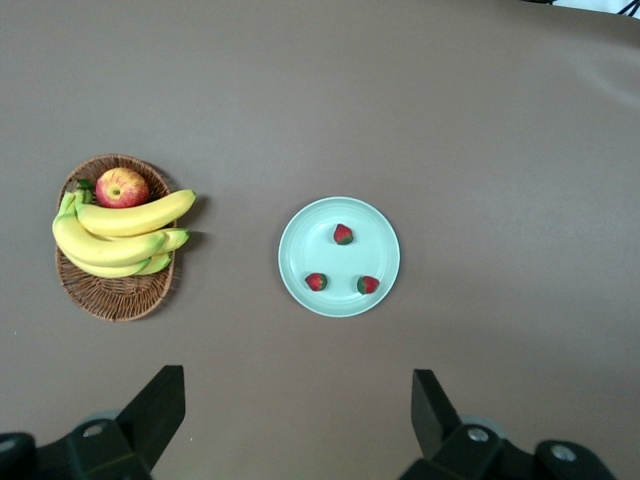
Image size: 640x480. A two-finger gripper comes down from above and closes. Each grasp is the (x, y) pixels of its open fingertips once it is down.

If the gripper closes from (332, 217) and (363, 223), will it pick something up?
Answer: No

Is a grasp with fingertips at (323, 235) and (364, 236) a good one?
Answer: Yes

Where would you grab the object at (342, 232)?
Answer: [[328, 236], [358, 232]]

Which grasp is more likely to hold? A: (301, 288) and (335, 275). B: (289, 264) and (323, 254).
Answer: A

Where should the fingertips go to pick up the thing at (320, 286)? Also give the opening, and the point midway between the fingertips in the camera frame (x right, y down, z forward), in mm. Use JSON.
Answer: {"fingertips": [[315, 266], [316, 294]], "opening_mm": 47, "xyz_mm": [-12, 61, 656]}

